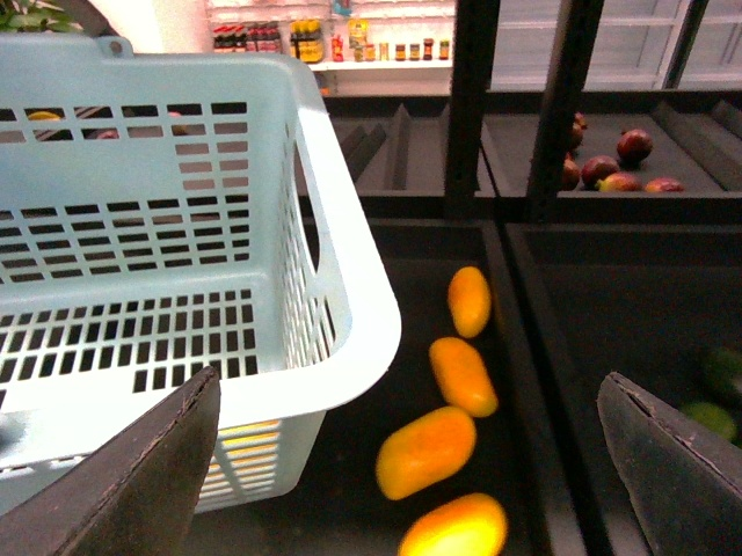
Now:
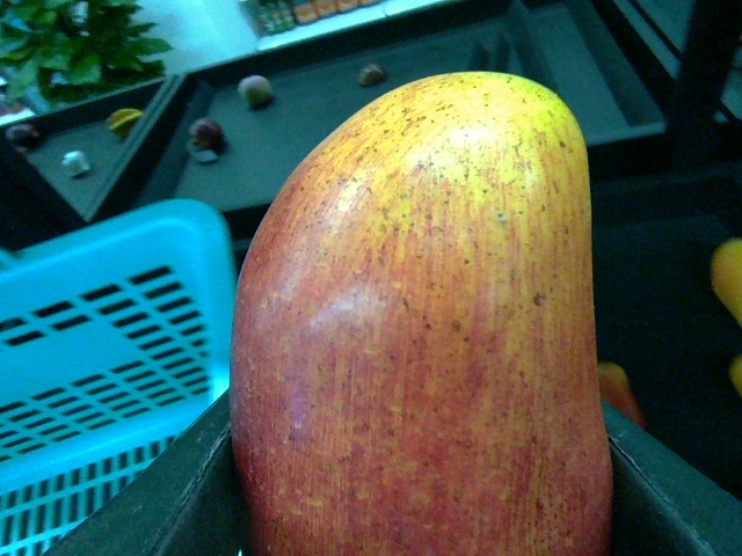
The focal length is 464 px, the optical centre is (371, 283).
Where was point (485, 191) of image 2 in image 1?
out of view
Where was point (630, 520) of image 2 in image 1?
on the gripper
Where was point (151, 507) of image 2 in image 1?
on the gripper
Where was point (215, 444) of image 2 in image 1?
on the gripper
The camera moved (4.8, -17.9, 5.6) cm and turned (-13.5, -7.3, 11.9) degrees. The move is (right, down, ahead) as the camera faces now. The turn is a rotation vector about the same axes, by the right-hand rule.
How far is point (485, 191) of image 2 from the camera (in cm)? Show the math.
In image 1: out of view, so can't triangulate
Estimated depth ~ 6.2 cm
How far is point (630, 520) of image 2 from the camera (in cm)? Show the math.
In image 1: it moves with the camera, so can't triangulate
Estimated depth ~ 7.2 cm
